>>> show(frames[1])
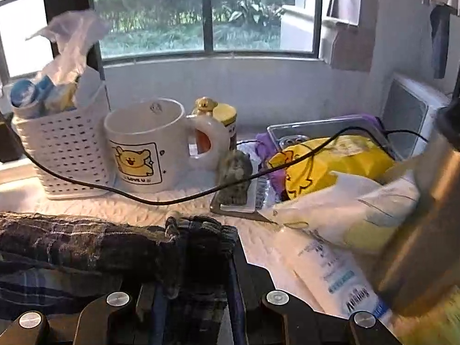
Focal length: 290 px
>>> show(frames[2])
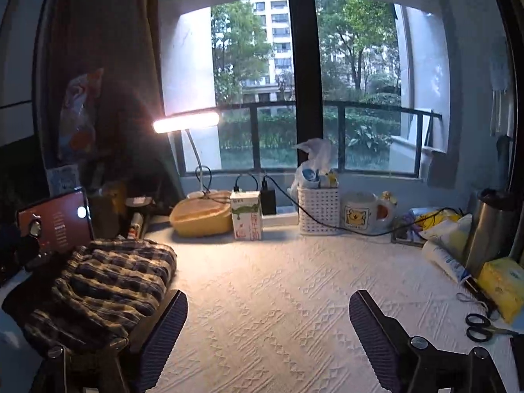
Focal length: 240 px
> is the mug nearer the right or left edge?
right
